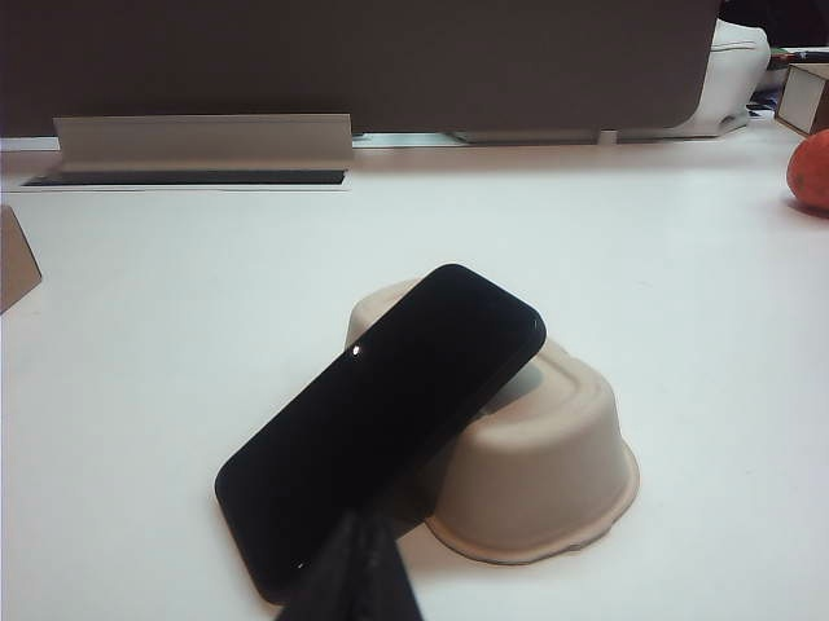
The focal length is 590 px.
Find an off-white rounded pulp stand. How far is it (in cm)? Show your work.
Position in the image: (544, 466)
Endpoints: (463, 552), (613, 398)
Apparent span = √((613 − 463)² + (552 − 398)²) = 215 px
Actual span ≈ 9.6 cm
Depth = focal length × actual span ÷ apparent span = 590 × 9.6 ÷ 215 = 26.3 cm
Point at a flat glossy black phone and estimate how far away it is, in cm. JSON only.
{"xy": [382, 426], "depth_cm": 25.2}
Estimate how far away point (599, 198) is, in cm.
61.5
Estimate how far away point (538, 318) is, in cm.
26.1
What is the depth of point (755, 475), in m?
0.294
